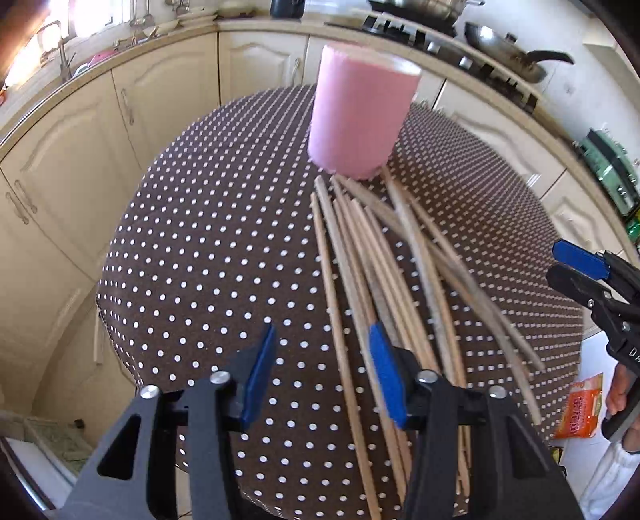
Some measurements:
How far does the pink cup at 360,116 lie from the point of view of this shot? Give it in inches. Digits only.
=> 6.3
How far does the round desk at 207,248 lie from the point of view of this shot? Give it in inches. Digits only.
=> 6.2
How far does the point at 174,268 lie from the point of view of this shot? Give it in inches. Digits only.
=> 5.8
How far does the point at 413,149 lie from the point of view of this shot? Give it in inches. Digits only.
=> 10.5
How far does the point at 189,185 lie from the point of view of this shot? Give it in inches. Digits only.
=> 7.2
